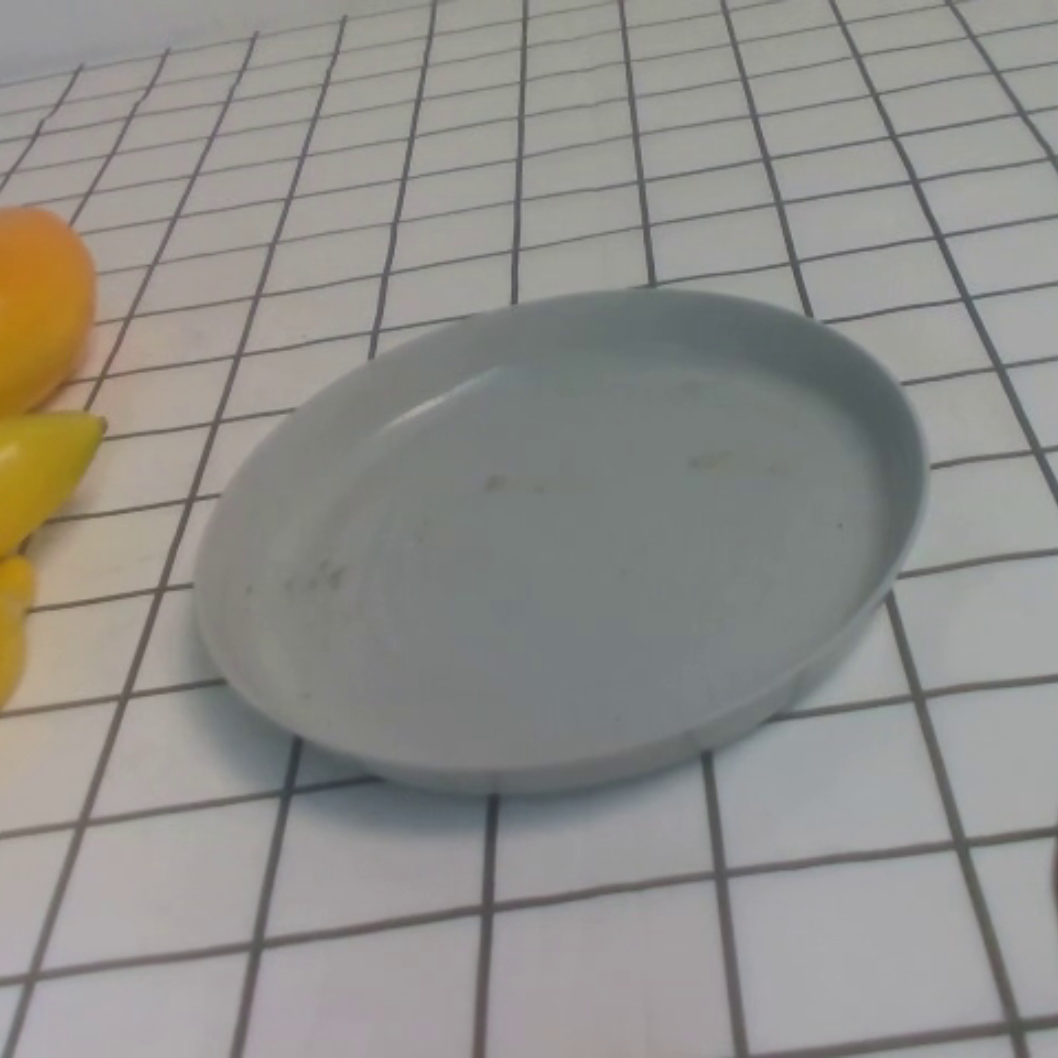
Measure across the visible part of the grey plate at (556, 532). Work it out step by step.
Physical size ≈ 18.6 cm
Edge pixels: (199, 625), (926, 463)
Size in the image = √((926 - 199)² + (625 - 463)²) = 745 px
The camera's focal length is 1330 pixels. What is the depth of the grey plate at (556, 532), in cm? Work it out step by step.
Distance from the camera = focal length · physical size / size in the image = 1330 · 18.6 / 745 = 33.2 cm
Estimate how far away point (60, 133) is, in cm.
65.0
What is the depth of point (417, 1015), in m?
0.261
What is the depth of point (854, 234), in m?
0.462
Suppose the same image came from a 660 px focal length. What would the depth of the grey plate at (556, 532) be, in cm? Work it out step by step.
Distance from the camera = focal length · physical size / size in the image = 660 · 18.6 / 745 = 16.5 cm
